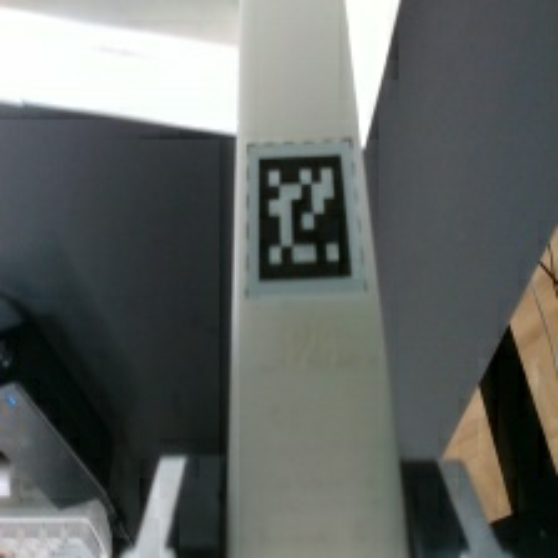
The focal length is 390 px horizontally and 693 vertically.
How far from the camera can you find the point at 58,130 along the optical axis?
22.6cm

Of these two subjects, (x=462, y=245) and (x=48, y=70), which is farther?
(x=462, y=245)

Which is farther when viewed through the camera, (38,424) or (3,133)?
(38,424)

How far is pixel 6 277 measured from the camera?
10.72 inches

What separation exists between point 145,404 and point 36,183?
151 mm

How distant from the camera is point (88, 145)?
0.232m

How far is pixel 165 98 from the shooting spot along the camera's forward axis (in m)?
0.191

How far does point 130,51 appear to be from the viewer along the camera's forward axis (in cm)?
18.0

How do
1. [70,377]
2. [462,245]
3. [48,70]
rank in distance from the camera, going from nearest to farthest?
1. [48,70]
2. [462,245]
3. [70,377]

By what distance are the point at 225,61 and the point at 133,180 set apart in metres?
0.092

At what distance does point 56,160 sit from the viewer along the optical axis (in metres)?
0.235

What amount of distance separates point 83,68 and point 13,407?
0.180 meters

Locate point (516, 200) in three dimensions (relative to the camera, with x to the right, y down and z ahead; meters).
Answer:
(0.165, -0.029, 0.279)

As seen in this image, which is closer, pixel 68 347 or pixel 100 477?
pixel 68 347

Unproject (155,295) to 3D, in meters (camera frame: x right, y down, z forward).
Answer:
(-0.094, 0.009, 0.291)

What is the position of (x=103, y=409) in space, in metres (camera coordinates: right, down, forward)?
(-0.160, 0.068, 0.351)

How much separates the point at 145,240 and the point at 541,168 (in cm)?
27.0

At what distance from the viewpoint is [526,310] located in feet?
4.204

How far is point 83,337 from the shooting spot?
0.306m

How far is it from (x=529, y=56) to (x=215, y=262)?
0.687 ft

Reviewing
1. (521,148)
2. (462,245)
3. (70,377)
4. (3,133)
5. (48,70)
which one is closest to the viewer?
(48,70)

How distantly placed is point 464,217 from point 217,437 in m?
0.248

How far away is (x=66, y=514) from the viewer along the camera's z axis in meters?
0.361
